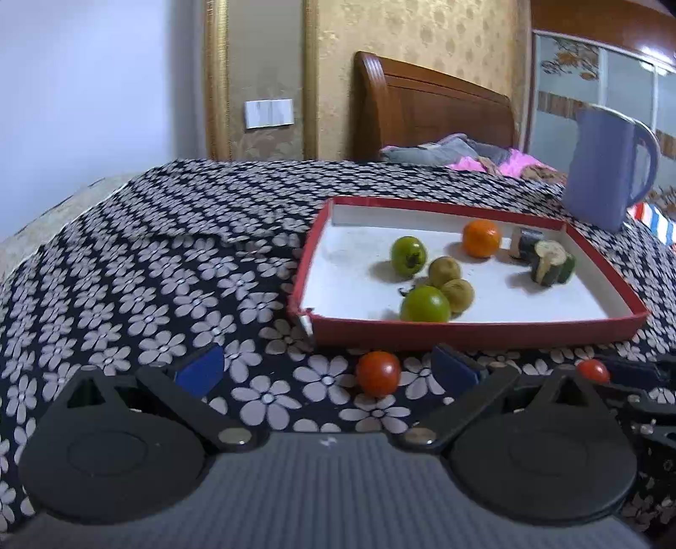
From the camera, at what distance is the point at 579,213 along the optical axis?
0.457 m

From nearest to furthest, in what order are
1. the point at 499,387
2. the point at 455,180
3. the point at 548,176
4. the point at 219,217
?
the point at 499,387 < the point at 219,217 < the point at 455,180 < the point at 548,176

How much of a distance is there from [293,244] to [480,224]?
0.191 metres

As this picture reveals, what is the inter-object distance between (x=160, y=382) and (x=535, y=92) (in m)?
3.846

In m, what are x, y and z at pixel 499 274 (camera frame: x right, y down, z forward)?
(0.159, 0.000, 0.283)

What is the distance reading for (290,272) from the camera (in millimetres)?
269

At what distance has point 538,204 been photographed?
50.1 centimetres

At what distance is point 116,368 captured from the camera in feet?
0.541

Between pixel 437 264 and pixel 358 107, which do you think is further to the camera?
pixel 358 107

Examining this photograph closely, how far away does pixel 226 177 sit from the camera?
0.524 metres

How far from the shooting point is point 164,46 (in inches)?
25.36

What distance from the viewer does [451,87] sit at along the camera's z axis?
1441 millimetres

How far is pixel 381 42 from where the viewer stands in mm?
1106

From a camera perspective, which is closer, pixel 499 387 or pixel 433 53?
pixel 499 387

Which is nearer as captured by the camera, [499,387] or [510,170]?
[499,387]

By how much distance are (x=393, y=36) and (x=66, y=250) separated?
1.478 m

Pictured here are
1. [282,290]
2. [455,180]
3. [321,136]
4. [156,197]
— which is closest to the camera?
[282,290]

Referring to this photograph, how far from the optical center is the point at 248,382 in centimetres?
17.2

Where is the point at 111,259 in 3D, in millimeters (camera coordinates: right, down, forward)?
(-250, -15, 284)

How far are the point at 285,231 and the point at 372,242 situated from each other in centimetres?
9.1

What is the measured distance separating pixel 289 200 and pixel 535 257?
1.061 ft

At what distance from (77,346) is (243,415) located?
0.153m

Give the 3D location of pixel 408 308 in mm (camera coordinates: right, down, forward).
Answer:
(47, 23, 207)
